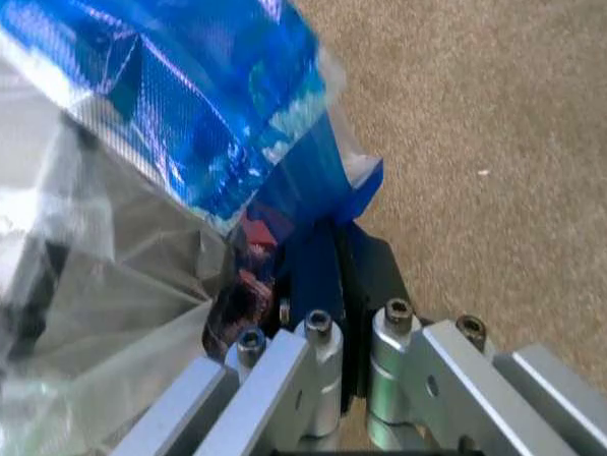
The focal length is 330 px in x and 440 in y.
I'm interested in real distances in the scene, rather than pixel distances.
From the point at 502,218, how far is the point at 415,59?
0.140 metres

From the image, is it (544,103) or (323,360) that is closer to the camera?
(323,360)

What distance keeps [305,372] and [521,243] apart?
9.91 inches

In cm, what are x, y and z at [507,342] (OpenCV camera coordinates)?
(15.5, 6.5, 24.9)

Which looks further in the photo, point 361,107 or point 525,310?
point 361,107

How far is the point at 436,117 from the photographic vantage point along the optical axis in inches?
11.97

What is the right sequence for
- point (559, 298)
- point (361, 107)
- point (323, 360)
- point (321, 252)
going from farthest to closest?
point (361, 107)
point (559, 298)
point (321, 252)
point (323, 360)

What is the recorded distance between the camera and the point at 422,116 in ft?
1.015

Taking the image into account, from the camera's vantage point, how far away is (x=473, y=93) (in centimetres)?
29.8

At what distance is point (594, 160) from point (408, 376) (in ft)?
0.891

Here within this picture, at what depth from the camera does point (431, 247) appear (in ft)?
0.924

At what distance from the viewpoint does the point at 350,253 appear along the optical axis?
0.113 metres

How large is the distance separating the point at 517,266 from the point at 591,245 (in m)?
0.050

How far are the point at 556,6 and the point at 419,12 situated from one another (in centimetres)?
11.5

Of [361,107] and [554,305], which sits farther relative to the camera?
[361,107]

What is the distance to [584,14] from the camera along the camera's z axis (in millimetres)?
281

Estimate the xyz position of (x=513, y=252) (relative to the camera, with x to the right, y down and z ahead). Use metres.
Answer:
(0.167, 0.015, 0.261)

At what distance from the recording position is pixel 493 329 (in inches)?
10.00

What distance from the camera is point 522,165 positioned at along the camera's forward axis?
0.272 m

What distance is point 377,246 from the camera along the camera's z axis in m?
0.117

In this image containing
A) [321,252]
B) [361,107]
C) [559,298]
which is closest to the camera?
[321,252]

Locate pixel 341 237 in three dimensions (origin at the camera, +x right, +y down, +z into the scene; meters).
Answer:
(0.014, 0.003, 0.121)

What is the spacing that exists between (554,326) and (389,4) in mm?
269
